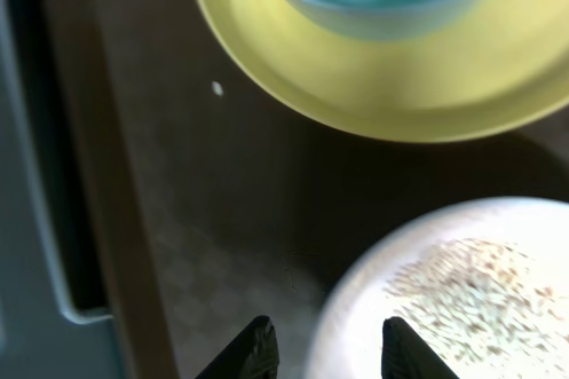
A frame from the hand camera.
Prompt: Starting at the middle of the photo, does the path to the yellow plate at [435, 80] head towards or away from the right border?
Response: Towards.

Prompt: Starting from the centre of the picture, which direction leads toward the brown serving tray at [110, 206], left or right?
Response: Left.

